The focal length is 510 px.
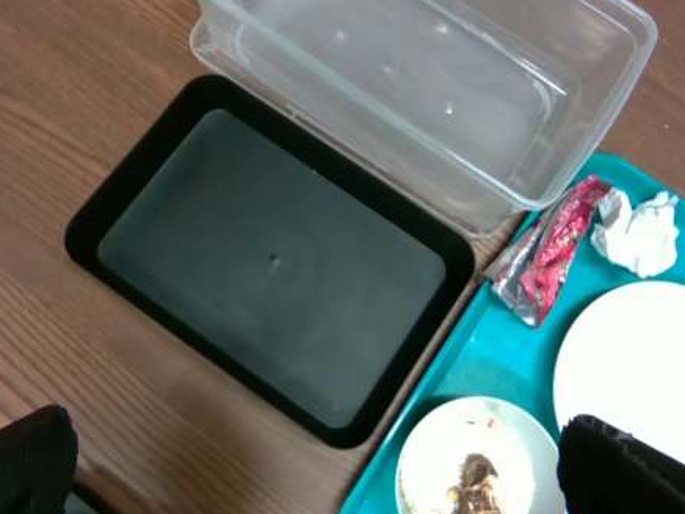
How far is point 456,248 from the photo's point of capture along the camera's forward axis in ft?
1.372

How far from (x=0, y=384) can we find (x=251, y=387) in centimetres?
19.0

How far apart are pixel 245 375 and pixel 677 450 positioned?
0.344m

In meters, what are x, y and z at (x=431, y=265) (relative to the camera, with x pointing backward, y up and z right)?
(-0.424, -0.007, 0.073)

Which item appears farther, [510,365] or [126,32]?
[126,32]

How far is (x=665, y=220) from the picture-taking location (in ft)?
1.384

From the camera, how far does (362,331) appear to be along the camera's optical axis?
0.408 meters

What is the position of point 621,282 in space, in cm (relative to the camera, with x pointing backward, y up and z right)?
(-43.9, -2.2, 23.5)

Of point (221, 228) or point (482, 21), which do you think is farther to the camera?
point (482, 21)

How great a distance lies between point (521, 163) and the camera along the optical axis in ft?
1.488

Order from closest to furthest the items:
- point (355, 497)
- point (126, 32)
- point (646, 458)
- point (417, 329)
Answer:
point (646, 458) → point (355, 497) → point (417, 329) → point (126, 32)

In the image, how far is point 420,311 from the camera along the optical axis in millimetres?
415

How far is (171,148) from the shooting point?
419 mm

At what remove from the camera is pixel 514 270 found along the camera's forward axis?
1.337 ft

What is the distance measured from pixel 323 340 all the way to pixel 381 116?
0.176 meters

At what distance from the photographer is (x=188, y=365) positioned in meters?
0.389

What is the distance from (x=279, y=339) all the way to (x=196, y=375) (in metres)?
0.069

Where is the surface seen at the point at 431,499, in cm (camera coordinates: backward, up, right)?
(-37.5, -17.7, 6.5)

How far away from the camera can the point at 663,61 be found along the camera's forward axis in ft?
1.627

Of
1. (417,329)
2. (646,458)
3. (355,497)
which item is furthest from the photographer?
(417,329)

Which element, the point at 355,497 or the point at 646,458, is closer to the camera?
the point at 646,458

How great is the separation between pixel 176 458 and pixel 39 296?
16.5cm

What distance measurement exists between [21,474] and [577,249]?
444 millimetres
